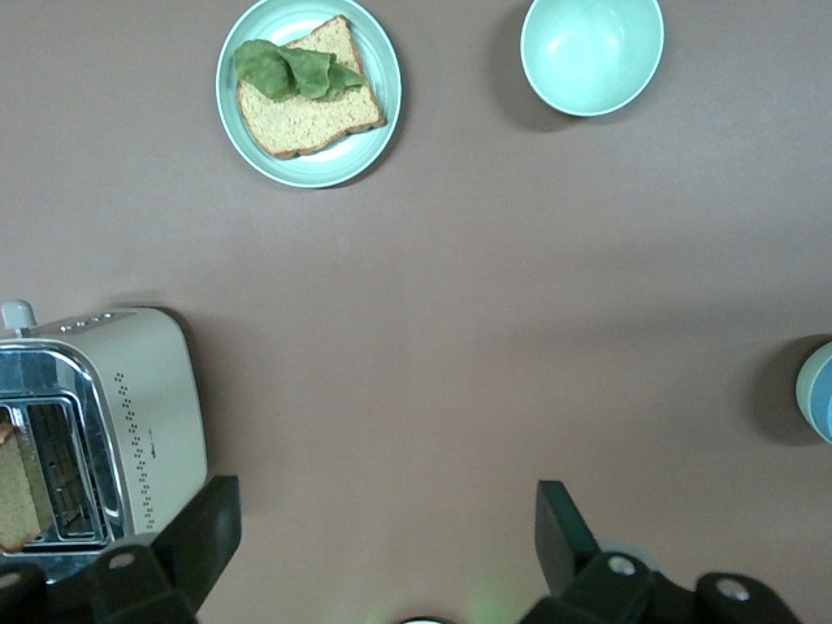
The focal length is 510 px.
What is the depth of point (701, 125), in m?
0.542
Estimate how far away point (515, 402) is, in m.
0.617
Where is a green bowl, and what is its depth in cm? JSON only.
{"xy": [590, 52], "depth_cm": 52.3}
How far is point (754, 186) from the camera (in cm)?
55.2
